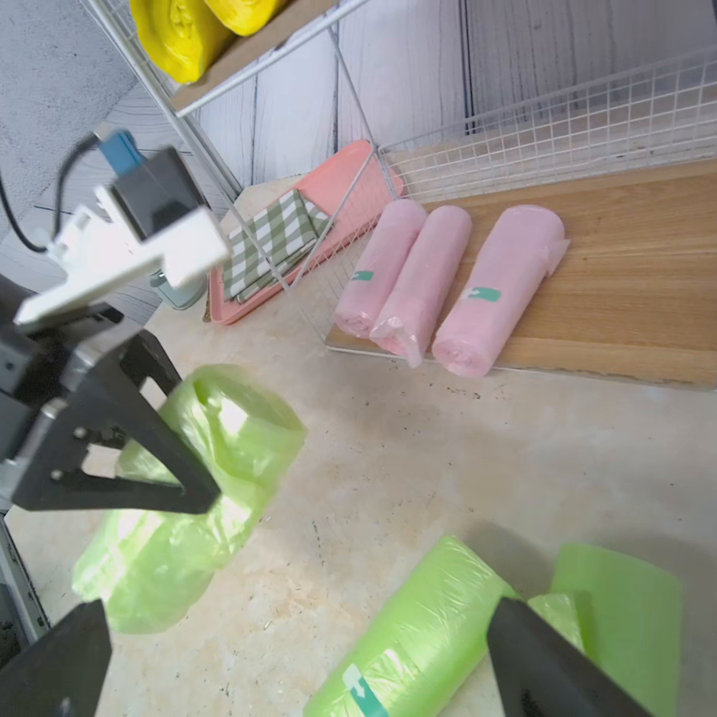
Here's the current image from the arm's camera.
If the gripper were to line up with the small teal label at pixel x=486, y=295, would it shift left or right? -> right
Is the gripper going to be short of the small teal label at pixel x=486, y=295 even after moving 28 cm in the direction it points? -> no
To aim straight at the small teal label at pixel x=486, y=295, how far up or down in the gripper's frame should the gripper travel? Use centimetres. Number only. Count down as positive. -> -1.1
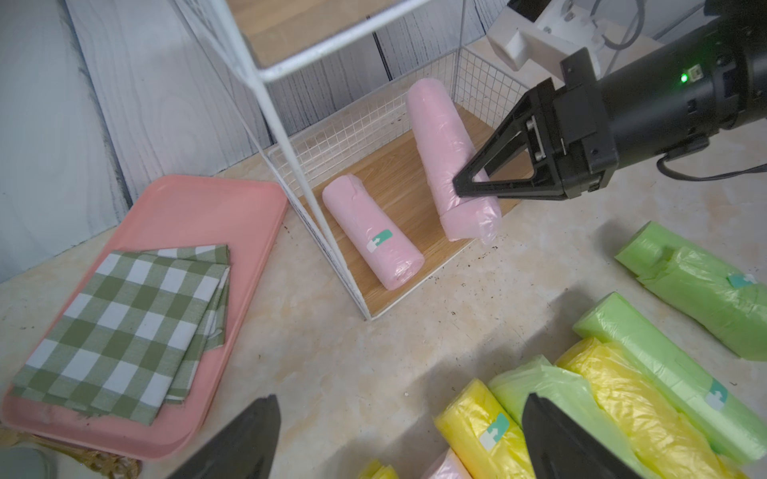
If the gripper were to line up with the pink roll at pixel x=444, y=141, would it shift left or right? -> right
Is the gripper going to be short of the pink roll at pixel x=444, y=141 even after moving 45 cm in the direction it points? -> no
To aim straight at the pink roll at pixel x=444, y=141, how far up or down in the gripper's frame should the gripper travel? Use centimetres. Number only. Positive means down. -> -6.5
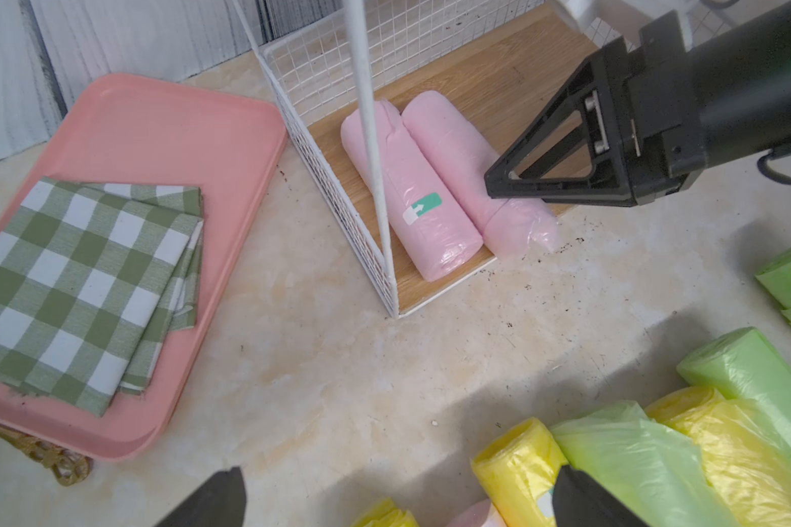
If the gripper were to line up with the bottom board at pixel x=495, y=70, would it shift left or right? -> right
Is the gripper going to be short of the bottom board even after moving 13 cm in the direction it points? -> yes
To aim straight at the pink roll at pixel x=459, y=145, how far up or down in the gripper's frame should the gripper travel? Use centimetres. Number only. Use signs: + is down. -> -6.3
